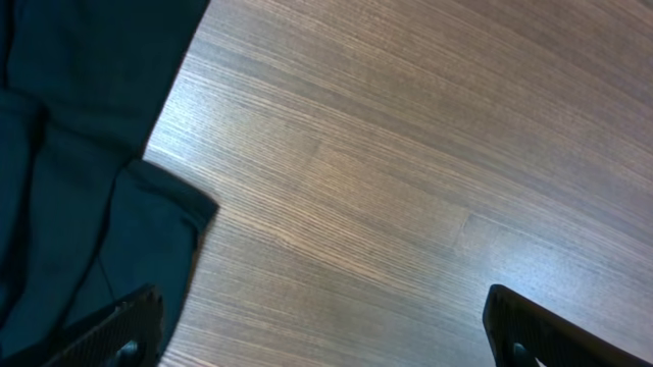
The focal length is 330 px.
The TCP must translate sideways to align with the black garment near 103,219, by 0.18 m to the left.
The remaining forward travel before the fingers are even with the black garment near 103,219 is 0.15 m.
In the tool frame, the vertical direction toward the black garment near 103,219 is down.
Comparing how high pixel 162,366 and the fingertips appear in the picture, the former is lower.
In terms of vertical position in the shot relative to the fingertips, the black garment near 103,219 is further up.
